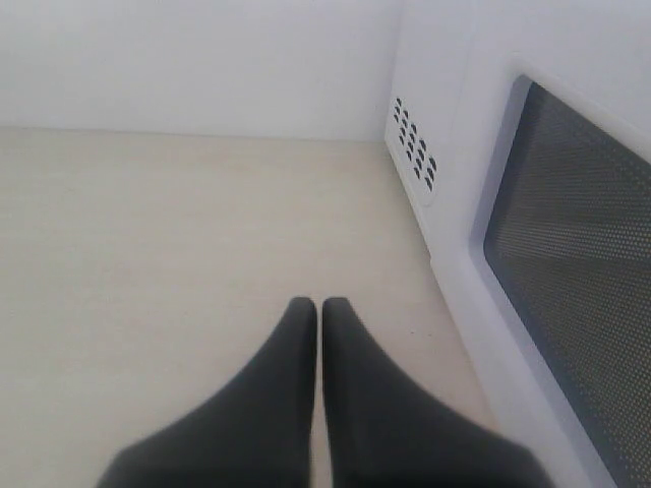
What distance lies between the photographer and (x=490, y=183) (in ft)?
1.16

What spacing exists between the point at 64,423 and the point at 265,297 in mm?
166

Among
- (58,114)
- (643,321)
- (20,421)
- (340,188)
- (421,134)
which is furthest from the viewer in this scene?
(58,114)

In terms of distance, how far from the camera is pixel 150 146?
0.65 metres

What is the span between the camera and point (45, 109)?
0.66m

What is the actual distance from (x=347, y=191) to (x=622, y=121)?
0.38m

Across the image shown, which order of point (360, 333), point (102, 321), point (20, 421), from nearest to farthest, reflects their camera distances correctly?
point (360, 333) → point (20, 421) → point (102, 321)

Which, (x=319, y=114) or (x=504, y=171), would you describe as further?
(x=319, y=114)

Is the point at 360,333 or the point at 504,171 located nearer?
the point at 360,333

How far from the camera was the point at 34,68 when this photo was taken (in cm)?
62.6

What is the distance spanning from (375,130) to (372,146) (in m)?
0.02

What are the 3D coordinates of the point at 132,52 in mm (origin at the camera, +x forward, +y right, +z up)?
(620, -235, 208)

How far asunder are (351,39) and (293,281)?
34.2cm

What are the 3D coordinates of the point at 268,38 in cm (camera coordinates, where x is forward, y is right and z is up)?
(61.9, -6.9, 22.6)

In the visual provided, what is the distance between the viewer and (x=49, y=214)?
50.1 centimetres

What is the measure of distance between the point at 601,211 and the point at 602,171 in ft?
0.06

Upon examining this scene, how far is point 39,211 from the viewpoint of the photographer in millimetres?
504

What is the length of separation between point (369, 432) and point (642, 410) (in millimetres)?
208

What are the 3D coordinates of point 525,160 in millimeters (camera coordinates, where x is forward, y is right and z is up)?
(310, 124, 38)

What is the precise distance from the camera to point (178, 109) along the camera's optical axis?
666 mm

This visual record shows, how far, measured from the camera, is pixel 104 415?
1.024 feet

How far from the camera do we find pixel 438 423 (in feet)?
0.21

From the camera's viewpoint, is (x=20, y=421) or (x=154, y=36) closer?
(x=20, y=421)
